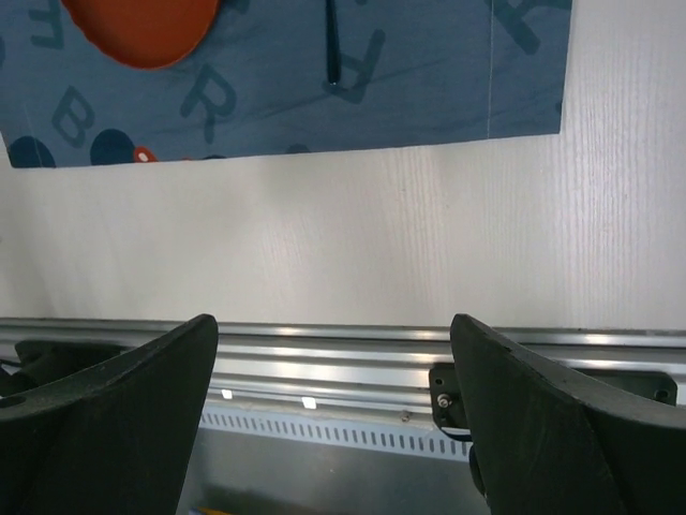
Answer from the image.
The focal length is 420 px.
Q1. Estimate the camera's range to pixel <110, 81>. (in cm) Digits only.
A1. 40.9

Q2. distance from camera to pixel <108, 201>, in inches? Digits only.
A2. 18.4

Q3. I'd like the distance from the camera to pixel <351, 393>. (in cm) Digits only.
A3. 45.5

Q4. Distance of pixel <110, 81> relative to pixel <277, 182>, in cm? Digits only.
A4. 19.7

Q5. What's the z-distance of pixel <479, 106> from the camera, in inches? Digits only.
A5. 12.4

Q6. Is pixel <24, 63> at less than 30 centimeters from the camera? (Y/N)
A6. N

